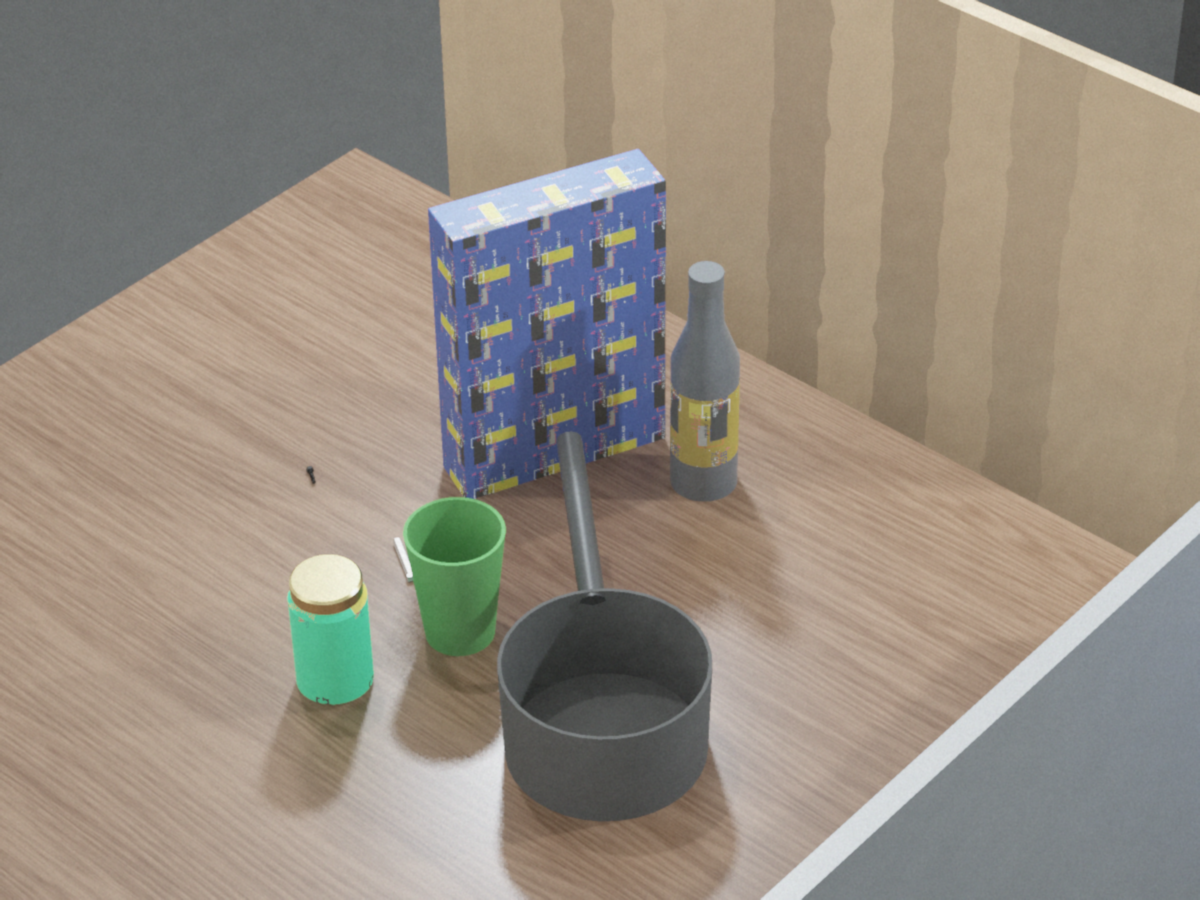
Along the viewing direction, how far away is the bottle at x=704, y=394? About 2.61 m.
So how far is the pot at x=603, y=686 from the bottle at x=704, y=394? About 0.28 m.
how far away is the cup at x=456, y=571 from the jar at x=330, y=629 About 0.11 m.
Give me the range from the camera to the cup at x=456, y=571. About 2.46 m.
